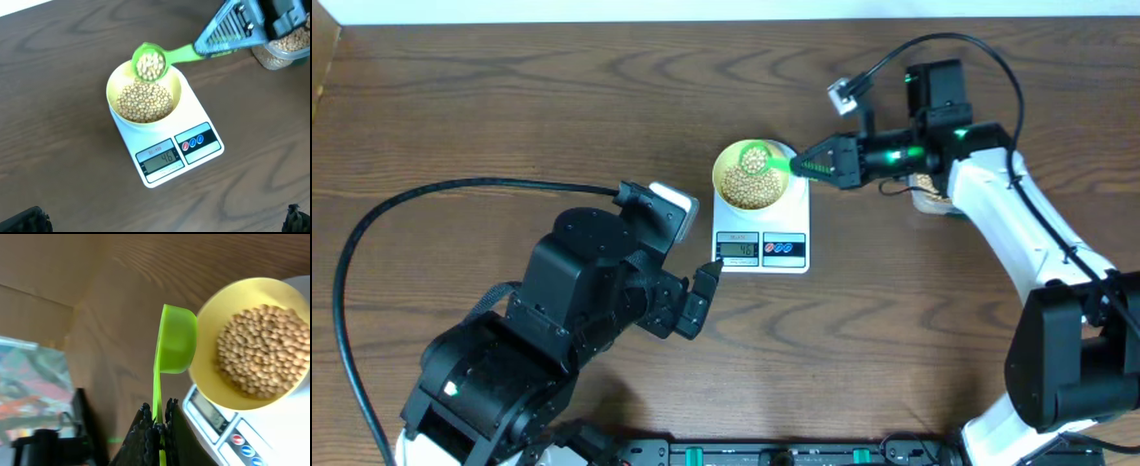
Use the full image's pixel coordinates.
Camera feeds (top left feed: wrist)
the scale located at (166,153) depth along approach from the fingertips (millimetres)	294
